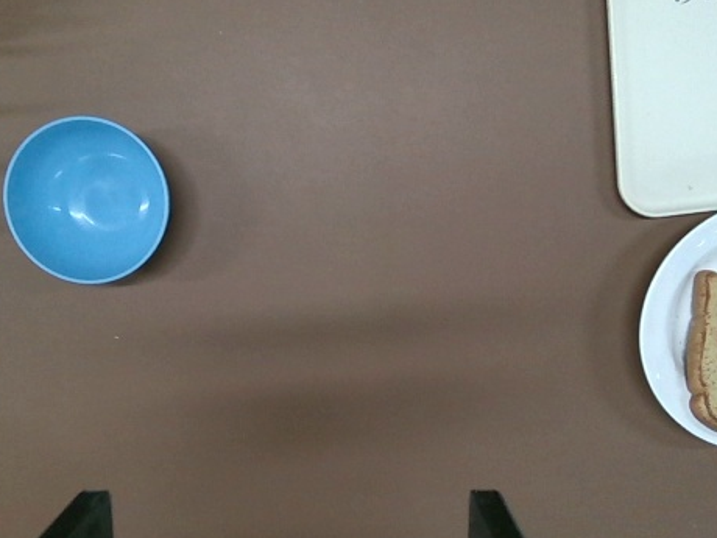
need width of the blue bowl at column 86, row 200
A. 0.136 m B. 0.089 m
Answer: A.
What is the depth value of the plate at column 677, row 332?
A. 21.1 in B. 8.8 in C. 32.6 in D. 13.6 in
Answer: A.
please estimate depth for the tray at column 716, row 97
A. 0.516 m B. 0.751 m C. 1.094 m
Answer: A.
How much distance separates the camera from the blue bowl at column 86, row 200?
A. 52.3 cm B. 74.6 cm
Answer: A.
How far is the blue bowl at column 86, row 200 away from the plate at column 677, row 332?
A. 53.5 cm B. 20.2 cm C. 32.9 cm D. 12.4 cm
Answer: A.
